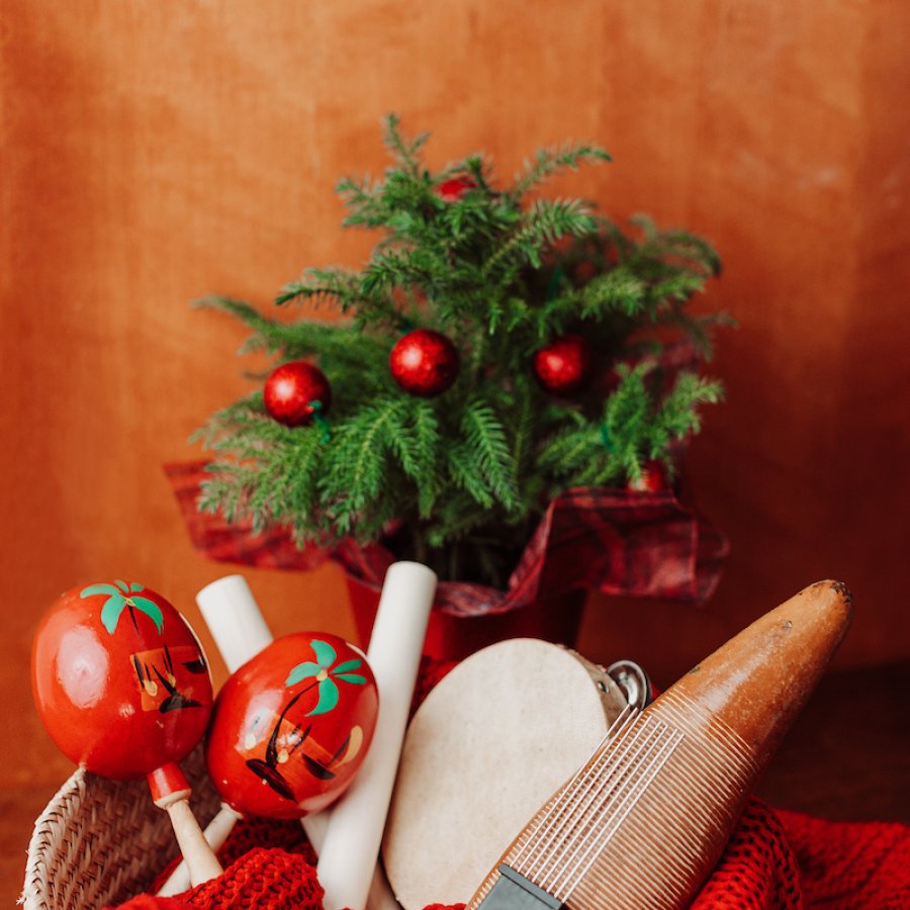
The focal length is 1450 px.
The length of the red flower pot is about 121 millimetres.
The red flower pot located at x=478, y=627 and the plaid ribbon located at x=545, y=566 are 52 millimetres apart.
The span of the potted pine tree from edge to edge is 264 millimetres.
